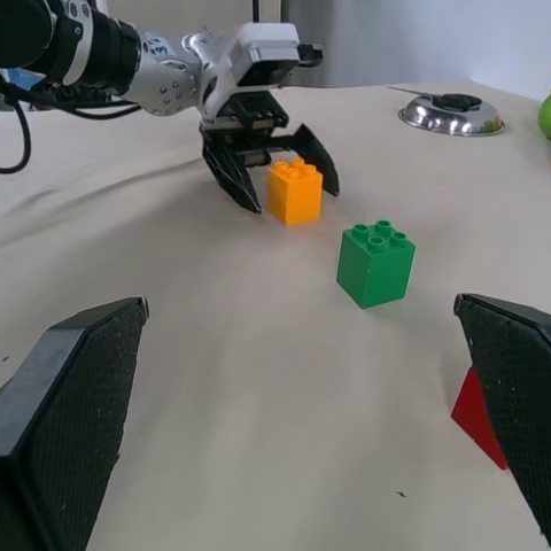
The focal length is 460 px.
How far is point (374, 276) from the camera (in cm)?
27.2
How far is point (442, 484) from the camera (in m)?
0.188
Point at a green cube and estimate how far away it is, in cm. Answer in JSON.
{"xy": [377, 253], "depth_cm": 26.6}
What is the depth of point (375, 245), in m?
0.264
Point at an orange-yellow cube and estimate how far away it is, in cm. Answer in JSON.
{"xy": [295, 183], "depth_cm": 34.7}
